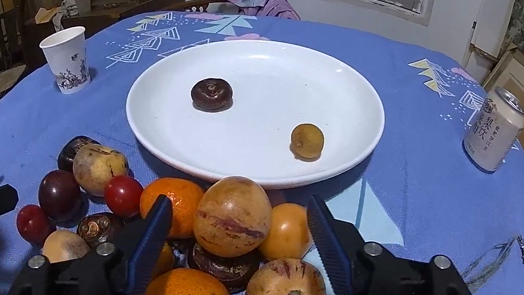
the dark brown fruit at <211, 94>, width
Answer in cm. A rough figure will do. That'd be about 4 cm.
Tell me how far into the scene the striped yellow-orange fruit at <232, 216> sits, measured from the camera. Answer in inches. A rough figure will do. The depth is 4 in.
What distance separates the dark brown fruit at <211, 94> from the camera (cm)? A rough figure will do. Close to 25 cm.
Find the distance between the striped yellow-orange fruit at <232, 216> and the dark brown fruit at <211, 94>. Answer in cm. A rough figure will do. About 16 cm, straight-line.
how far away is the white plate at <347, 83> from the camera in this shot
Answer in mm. 279 mm or so.
